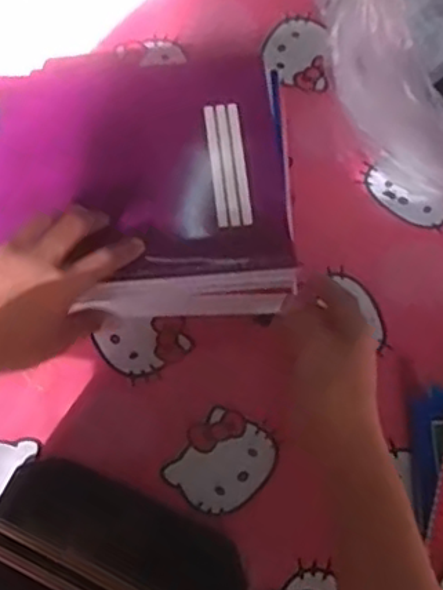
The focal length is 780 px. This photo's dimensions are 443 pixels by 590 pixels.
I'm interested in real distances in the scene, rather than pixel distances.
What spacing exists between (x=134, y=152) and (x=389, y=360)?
10.52 inches

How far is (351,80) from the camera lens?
2.197 feet

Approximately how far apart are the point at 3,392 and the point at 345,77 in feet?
1.25

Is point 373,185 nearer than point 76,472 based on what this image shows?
No

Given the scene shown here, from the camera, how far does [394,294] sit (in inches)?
26.43

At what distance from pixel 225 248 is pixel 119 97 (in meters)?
0.17

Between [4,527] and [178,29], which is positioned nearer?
[4,527]

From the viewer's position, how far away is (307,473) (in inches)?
23.70

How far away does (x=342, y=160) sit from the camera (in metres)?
0.72

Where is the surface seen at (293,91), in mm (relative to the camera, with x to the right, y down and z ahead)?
(65, -187, 754)

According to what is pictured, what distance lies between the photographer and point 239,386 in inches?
24.72

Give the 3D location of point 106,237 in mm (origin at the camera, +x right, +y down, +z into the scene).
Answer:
(-83, -40, 560)

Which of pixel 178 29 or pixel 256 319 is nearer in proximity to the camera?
pixel 256 319

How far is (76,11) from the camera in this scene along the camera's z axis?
2.588 ft

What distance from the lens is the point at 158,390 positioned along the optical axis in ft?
2.06

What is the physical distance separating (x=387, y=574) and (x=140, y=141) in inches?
15.04

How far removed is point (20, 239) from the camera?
54.4 centimetres

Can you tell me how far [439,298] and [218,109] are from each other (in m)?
0.24

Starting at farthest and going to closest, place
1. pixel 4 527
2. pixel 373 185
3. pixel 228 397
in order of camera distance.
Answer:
pixel 373 185, pixel 228 397, pixel 4 527

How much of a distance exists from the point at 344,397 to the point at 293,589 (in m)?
0.18

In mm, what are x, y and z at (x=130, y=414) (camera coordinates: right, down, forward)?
(-73, 97, 617)

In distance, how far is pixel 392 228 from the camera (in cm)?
70.1

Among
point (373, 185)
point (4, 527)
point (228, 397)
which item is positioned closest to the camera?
point (4, 527)
